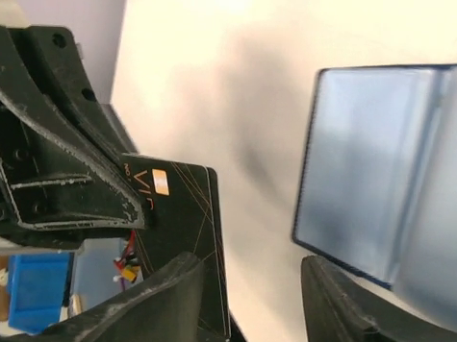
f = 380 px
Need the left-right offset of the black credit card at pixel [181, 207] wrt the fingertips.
0.031 m left
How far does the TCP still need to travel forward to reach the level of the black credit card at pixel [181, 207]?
0.025 m
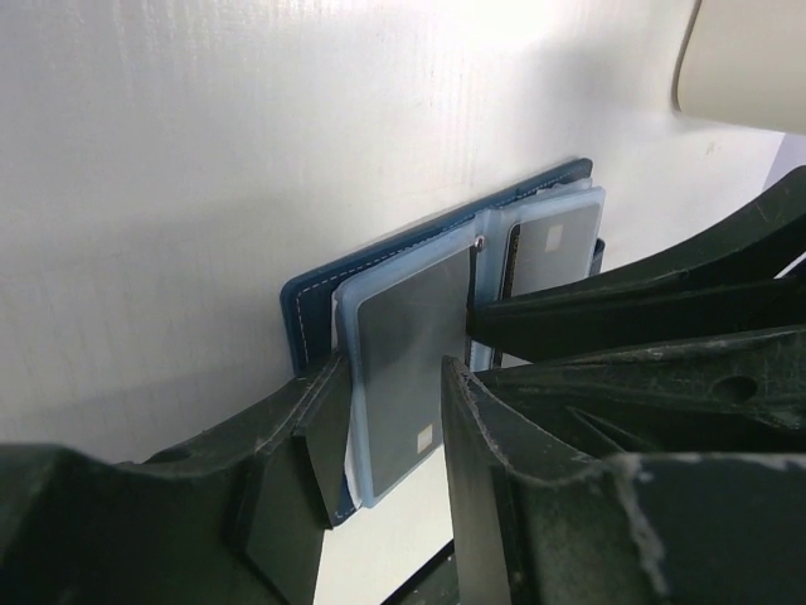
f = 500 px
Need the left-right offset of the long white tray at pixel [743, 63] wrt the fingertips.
0.162 m right
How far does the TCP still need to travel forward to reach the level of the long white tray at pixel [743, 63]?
0.157 m
